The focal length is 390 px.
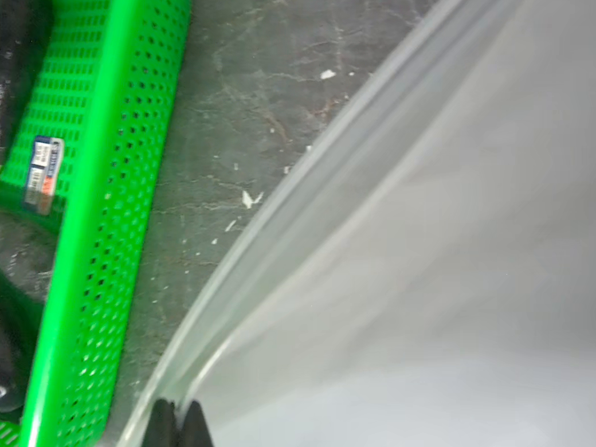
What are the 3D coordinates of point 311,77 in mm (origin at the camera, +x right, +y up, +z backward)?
(5, 74, -216)

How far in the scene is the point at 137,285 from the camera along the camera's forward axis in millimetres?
231

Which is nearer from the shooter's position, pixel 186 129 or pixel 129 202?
pixel 129 202

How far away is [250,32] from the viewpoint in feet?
0.739

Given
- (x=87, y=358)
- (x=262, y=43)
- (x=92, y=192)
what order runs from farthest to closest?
1. (x=262, y=43)
2. (x=87, y=358)
3. (x=92, y=192)

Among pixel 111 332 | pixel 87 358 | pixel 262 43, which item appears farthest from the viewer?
pixel 262 43

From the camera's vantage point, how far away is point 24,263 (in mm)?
196

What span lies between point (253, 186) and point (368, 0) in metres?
0.107

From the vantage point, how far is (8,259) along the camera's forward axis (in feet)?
0.662

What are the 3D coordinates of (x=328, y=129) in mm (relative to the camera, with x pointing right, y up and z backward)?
(13, 46, -210)

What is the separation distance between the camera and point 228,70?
227mm

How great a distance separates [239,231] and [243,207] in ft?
0.044

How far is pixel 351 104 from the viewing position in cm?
20.8

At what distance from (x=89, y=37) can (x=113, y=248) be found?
6.41 inches

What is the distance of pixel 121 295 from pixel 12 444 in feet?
0.425

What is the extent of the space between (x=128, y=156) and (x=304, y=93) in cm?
10.1

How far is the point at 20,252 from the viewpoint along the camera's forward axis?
0.651ft

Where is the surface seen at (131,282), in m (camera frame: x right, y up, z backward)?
(-0.099, -0.034, -0.215)

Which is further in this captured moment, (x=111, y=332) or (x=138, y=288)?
(x=138, y=288)

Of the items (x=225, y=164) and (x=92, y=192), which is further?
(x=225, y=164)

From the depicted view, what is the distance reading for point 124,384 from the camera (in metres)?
0.229

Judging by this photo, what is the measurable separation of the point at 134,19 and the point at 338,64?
4.53 inches

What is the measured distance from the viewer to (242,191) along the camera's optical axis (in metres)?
0.221
